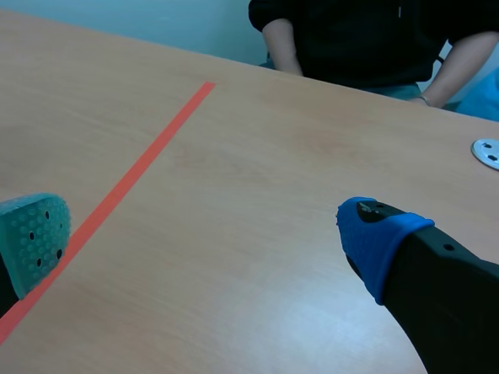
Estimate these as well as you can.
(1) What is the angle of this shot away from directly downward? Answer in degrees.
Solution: 43
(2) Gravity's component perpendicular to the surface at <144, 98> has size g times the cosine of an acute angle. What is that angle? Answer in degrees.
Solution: 0
